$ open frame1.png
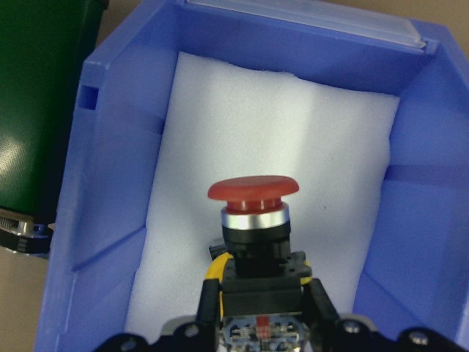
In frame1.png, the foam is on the right.
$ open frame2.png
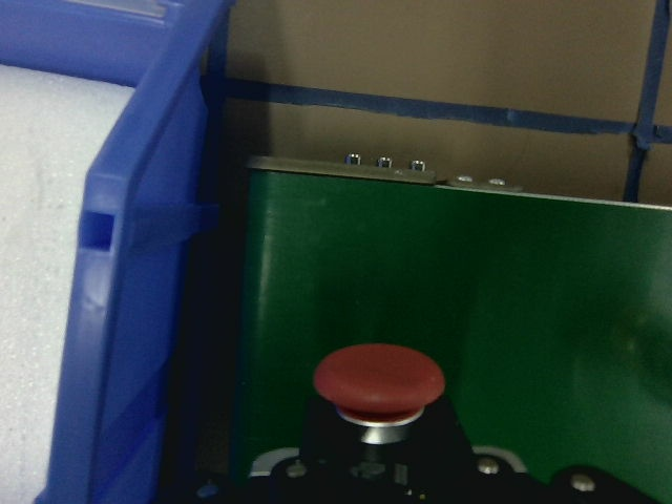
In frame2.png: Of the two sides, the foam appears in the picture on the left.
